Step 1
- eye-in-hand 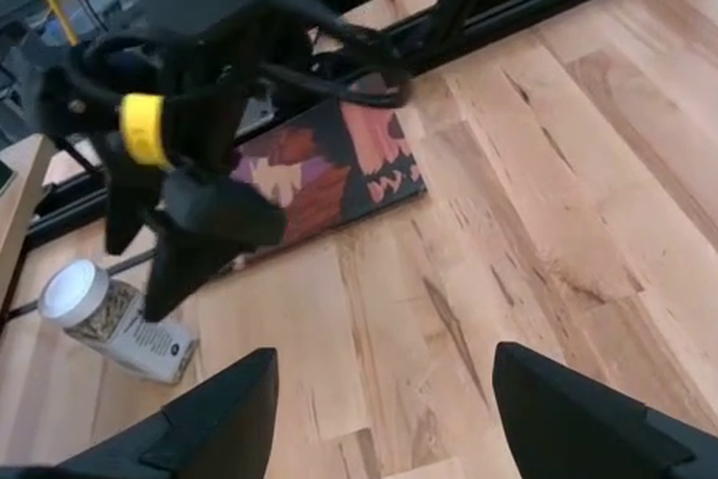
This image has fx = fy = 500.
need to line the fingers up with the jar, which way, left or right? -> Left
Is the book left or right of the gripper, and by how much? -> 4.3cm to the left
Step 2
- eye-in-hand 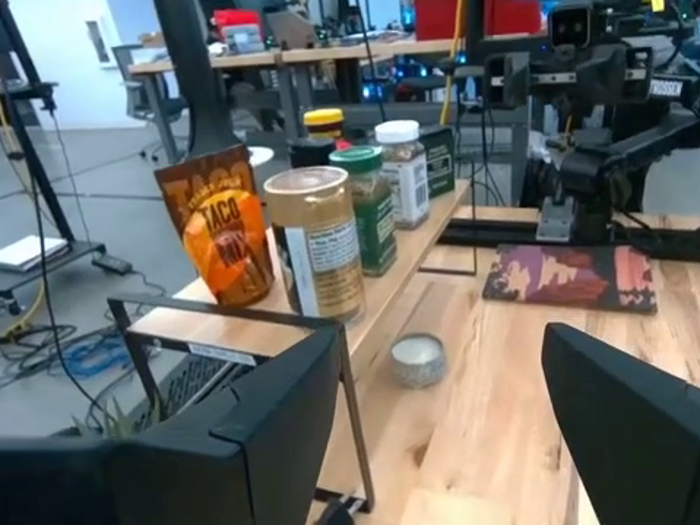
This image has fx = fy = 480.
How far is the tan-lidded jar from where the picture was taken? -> 31.2cm
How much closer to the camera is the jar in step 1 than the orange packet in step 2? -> 5.3cm
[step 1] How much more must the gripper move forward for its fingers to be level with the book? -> 35.3cm
